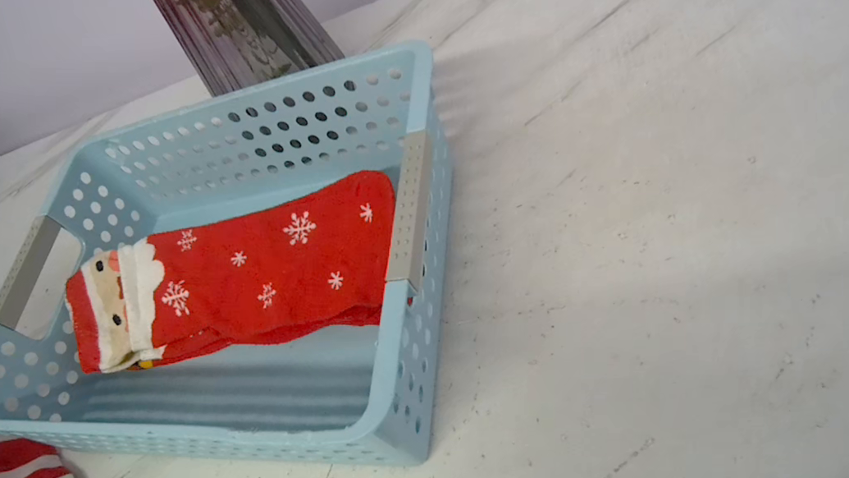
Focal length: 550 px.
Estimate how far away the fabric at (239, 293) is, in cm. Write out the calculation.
Real size ≈ 8.3 cm
Endpoints: (225, 221), (250, 344)
Apparent size = √((250 - 225)² + (344 - 221)²) = 126 px
Distance = focal length · real size / apparent size = 550 · 8.3 / 126 = 36.2 cm
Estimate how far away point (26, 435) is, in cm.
30.5
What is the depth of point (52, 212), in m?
0.393
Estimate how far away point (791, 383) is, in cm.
23.5
